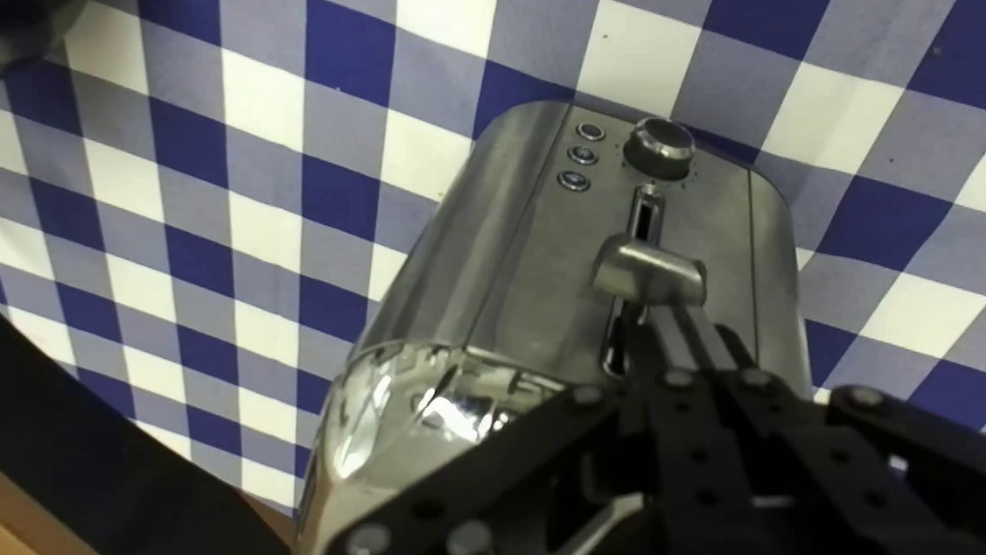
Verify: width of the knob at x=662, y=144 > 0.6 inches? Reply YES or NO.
YES
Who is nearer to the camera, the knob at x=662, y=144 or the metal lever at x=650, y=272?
metal lever
